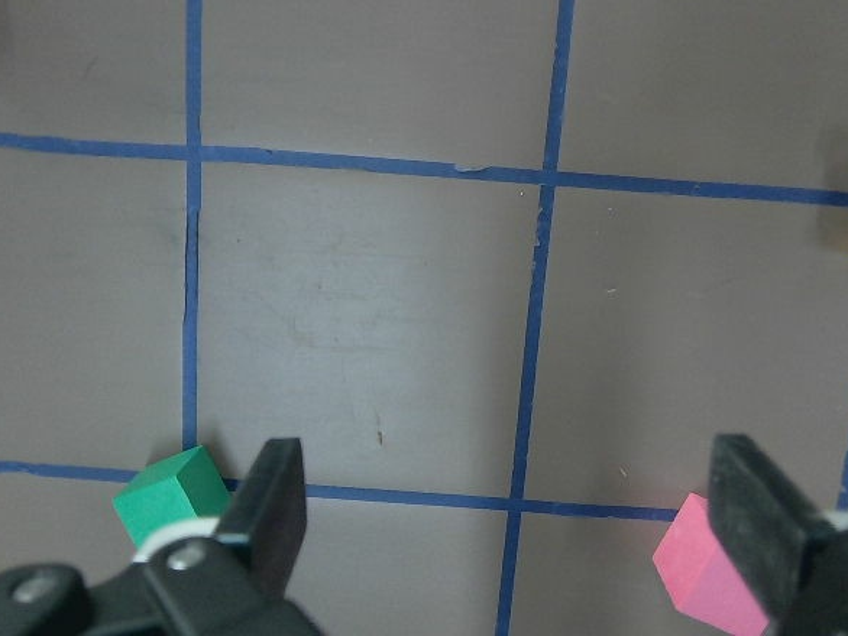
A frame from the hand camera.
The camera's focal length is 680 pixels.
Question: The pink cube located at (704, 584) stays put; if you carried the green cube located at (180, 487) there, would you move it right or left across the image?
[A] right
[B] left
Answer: A

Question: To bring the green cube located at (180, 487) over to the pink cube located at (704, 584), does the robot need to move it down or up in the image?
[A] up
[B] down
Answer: B

